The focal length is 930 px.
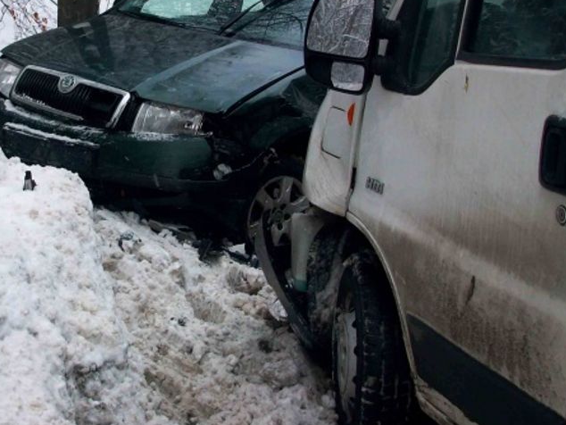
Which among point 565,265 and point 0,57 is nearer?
point 565,265

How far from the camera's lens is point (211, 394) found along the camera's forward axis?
12.4 feet

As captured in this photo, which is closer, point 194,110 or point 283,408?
point 283,408

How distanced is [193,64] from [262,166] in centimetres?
75

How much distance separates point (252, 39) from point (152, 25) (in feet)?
2.54

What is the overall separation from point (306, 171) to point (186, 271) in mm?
1166

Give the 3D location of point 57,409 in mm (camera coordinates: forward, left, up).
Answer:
(3067, 742, -647)

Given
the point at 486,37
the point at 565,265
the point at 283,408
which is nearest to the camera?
the point at 565,265

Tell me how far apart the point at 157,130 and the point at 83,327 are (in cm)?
156

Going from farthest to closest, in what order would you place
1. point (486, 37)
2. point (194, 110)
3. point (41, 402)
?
point (194, 110)
point (41, 402)
point (486, 37)

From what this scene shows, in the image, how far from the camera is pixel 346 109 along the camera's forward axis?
3311 millimetres

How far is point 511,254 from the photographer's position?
230 cm

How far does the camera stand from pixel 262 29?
18.8 feet

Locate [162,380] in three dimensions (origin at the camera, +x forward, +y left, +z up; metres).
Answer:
(3.79, 0.49, -0.68)

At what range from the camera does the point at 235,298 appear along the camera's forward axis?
4647 mm

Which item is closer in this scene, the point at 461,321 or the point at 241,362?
the point at 461,321

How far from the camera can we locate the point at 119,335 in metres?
3.66

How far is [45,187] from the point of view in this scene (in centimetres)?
441

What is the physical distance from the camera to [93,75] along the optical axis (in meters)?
5.08

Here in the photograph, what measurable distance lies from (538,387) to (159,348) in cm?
210

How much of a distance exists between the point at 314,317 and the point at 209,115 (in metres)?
1.51

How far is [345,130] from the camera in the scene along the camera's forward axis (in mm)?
3304

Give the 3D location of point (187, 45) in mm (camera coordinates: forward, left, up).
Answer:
(5554, 572, 1009)
